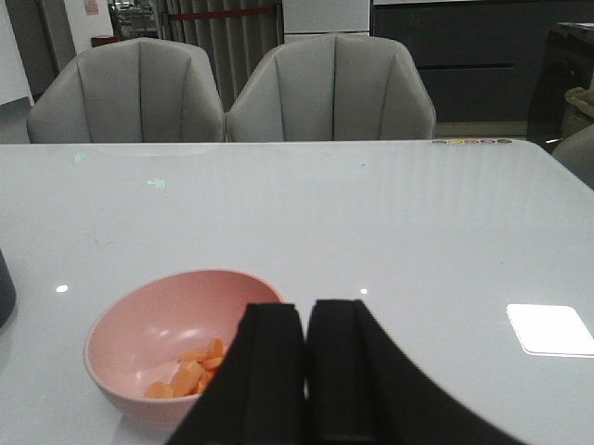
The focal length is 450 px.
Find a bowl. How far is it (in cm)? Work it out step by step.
Position in the image: (172, 315)
Endpoints: (112, 402), (221, 270)
Span in the image = √((221 - 112)² + (402 - 270)²) = 171 px
Actual span ≈ 13.3 cm
Depth = focal length × actual span / span in the image = 450 × 13.3 / 171 = 35.0 cm
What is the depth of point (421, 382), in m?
0.080
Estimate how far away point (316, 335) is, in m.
0.102
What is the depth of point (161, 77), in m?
1.119
